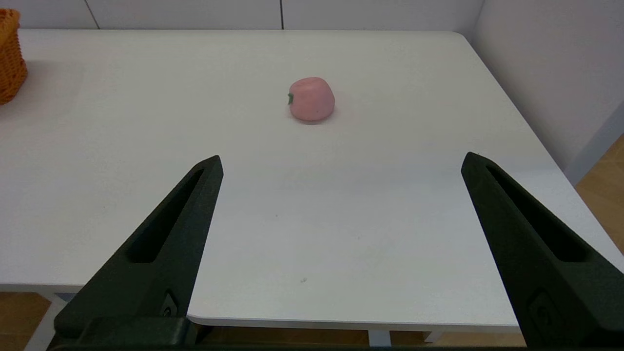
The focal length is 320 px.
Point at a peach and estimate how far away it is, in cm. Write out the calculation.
Pixel: (312, 99)
Opposite edges: (288, 103), (334, 97)
Span in pixels = √((334 - 288)² + (103 - 97)²) = 46 px
True span ≈ 6.0 cm
Depth = focal length · true span / span in pixels = 320 · 6.0 / 46 = 41.7 cm
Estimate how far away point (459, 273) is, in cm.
26.5
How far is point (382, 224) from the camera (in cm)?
30.1
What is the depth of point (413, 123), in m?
0.417
